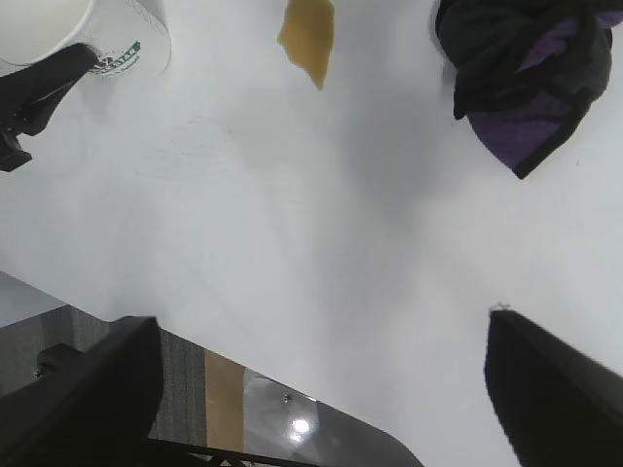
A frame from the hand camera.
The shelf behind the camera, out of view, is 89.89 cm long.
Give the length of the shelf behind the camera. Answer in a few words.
89.89 cm
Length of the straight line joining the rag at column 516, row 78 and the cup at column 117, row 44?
Straight line: 29.2 cm.
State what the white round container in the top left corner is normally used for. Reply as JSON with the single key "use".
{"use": "holding drinks"}
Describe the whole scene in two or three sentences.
A white tabletop holds a white cup with a green marking, a small orange-brown piece and a crumpled dark grey and purple cloth. A black object lies against the cup at the left, and dark gripper fingers show along the lower edge. Past the edge of the table, a grey floor is visible.
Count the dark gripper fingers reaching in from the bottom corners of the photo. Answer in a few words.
Two gripper fingers
